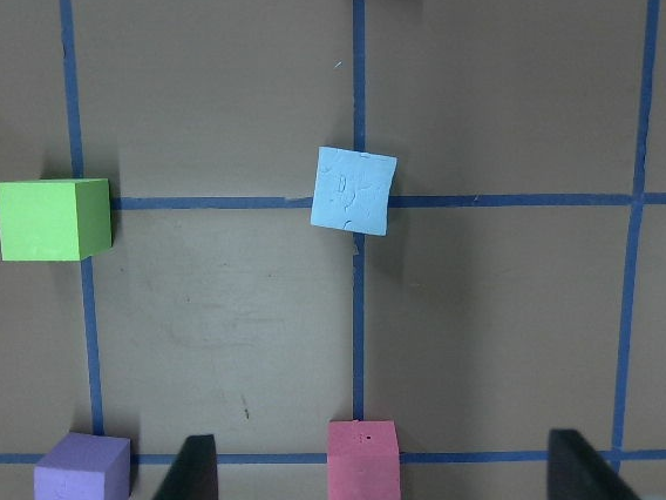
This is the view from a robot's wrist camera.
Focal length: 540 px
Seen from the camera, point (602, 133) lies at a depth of 45.9 cm.
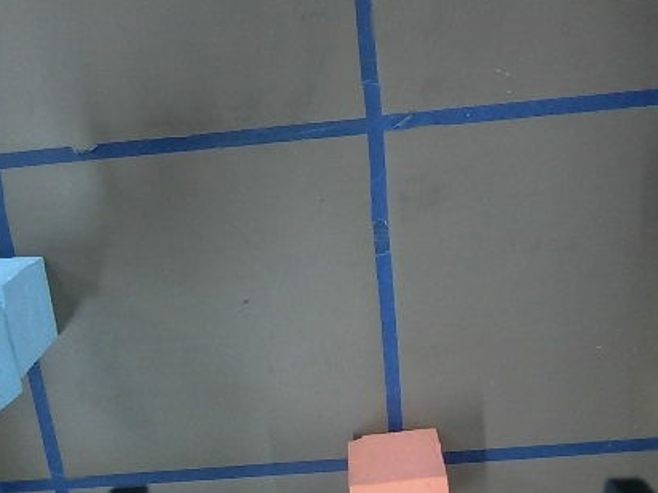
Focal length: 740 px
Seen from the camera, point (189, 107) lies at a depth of 45.6 cm.
